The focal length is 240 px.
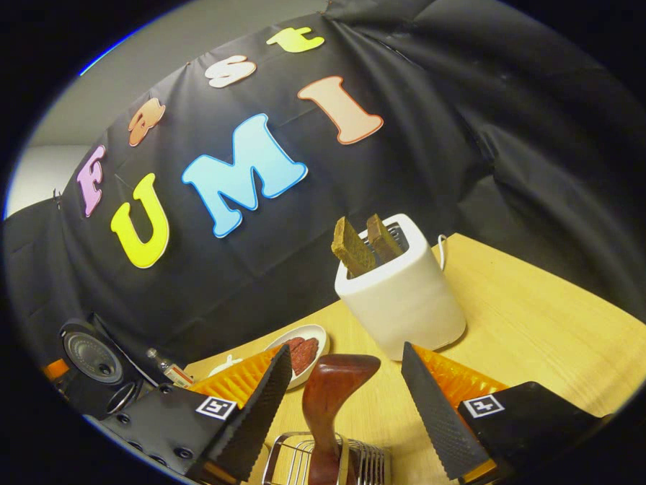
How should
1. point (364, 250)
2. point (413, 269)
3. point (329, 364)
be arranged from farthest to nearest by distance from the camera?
point (364, 250)
point (413, 269)
point (329, 364)

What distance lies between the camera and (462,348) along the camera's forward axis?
236mm

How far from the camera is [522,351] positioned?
0.535 feet

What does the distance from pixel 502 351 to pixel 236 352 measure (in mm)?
717

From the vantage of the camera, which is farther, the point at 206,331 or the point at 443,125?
the point at 206,331

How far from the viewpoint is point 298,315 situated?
713 millimetres

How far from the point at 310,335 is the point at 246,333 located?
36.3 cm

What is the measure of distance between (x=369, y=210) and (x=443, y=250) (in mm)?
259

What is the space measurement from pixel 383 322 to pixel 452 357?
0.372 ft

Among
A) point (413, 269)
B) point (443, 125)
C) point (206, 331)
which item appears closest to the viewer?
point (413, 269)

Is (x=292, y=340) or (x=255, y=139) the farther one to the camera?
(x=255, y=139)

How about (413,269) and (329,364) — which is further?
(413,269)

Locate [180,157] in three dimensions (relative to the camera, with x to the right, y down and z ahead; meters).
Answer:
(-0.497, -0.332, 0.639)

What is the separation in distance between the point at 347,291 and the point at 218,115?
791 mm

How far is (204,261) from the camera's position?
2.236 feet

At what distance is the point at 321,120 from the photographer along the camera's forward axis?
0.640 metres

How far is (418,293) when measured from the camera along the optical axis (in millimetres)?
242

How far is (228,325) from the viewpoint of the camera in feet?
2.352

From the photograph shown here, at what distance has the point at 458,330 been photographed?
256mm

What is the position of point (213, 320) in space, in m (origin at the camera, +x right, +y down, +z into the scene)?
(-0.396, 0.302, 0.714)

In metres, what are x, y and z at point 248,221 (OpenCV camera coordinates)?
(-0.224, -0.070, 0.668)

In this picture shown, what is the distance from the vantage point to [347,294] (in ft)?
0.840

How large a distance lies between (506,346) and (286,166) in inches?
27.38
